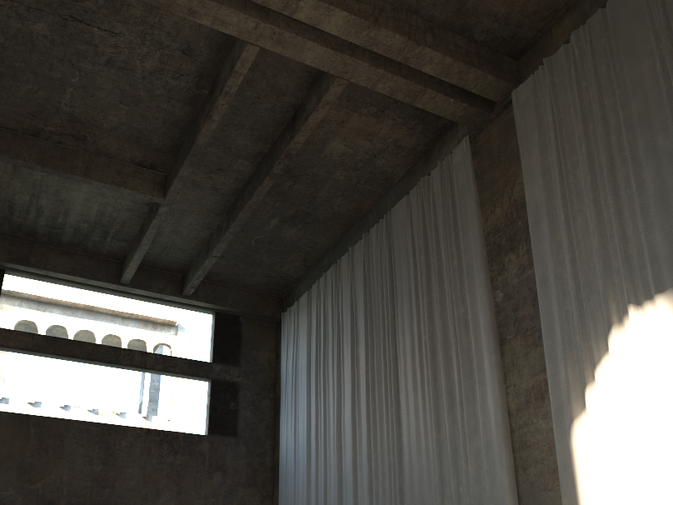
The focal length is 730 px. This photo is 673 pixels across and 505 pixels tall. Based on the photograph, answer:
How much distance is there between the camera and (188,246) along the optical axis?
16585 millimetres

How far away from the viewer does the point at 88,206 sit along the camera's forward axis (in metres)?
15.2

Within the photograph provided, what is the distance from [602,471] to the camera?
789cm

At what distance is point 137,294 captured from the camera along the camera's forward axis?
16941 mm

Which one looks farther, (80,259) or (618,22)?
(80,259)

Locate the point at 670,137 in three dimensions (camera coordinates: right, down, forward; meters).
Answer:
(3.78, -1.30, 8.32)

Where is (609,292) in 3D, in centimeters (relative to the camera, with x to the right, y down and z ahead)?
(322, 47, 852)

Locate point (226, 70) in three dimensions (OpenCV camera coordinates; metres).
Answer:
(-1.66, -2.73, 11.63)

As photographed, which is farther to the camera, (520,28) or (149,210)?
(149,210)

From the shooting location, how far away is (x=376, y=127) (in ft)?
43.1

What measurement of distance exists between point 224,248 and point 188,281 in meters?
2.01

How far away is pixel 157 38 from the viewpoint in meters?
11.4

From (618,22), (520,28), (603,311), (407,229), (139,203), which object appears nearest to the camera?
(603,311)

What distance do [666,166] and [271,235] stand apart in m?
9.49

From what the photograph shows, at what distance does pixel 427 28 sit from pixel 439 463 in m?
6.39

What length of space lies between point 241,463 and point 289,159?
746cm

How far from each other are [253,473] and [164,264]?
5.27 m

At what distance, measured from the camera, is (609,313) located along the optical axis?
840cm

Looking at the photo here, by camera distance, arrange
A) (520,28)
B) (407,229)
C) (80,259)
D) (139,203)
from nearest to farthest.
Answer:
1. (520,28)
2. (407,229)
3. (139,203)
4. (80,259)

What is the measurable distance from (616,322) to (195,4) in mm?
6763

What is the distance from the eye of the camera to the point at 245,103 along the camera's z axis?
12.6 meters

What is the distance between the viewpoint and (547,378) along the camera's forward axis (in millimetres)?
9109

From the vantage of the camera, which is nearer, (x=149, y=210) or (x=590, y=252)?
(x=590, y=252)
